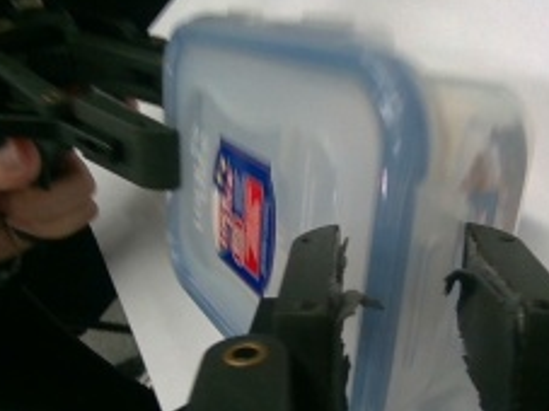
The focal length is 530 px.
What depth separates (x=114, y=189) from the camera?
14.75 inches

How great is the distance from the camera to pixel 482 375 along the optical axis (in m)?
0.081

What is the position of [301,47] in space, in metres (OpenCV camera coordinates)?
(0.006, -0.035, 0.119)

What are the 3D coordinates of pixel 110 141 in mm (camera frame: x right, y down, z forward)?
(-52, -20, 181)

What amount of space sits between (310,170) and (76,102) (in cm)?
9.8

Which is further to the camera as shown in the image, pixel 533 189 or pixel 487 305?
pixel 533 189

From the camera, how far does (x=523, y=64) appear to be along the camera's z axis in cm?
18.3

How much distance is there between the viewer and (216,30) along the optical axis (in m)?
0.166

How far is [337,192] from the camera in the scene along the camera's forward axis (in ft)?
0.373

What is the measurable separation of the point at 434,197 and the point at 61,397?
0.554 metres

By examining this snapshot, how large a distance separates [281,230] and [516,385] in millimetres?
85

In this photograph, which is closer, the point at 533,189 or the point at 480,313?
the point at 480,313

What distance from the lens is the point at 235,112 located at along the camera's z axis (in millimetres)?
161

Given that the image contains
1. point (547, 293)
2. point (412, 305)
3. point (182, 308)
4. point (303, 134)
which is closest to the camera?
point (547, 293)

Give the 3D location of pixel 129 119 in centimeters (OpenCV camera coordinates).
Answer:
(-4.5, -2.7, 17.7)

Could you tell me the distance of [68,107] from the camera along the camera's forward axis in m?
0.188

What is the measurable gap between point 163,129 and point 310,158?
0.231 ft

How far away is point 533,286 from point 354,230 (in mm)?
41

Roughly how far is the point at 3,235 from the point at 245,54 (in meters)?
0.189

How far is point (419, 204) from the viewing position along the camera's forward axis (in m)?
0.091

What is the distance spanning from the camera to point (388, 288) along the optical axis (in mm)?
95

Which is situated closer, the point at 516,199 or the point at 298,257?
the point at 298,257

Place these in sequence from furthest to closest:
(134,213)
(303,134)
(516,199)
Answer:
(134,213), (516,199), (303,134)
